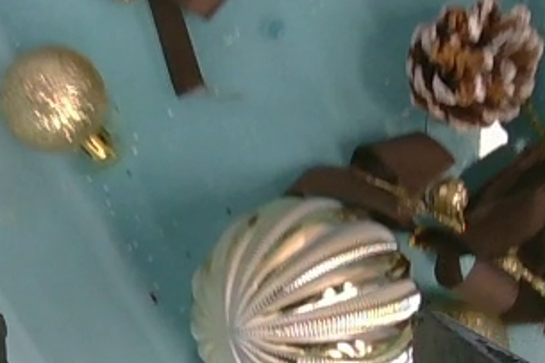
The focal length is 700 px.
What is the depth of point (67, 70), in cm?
23.5
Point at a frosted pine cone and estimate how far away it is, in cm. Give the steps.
Position in the image: (474, 59)
Opposite edges: (412, 46), (535, 77)
Apparent span = sqrt((535 - 412)^2 + (77 - 46)^2) = 127 px
Physical span ≈ 4.2 cm
Depth = focal length * physical span / apparent span = 700 * 4.2 / 127 = 23.1 cm
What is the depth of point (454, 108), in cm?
24.1
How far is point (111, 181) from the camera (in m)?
0.265
